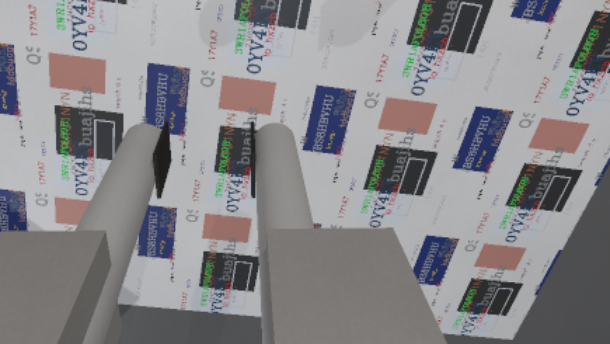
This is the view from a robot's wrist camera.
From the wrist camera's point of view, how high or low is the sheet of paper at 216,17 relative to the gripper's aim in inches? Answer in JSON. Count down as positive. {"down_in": -1.2}
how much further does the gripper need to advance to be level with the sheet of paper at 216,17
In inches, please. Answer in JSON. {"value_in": 0.8}
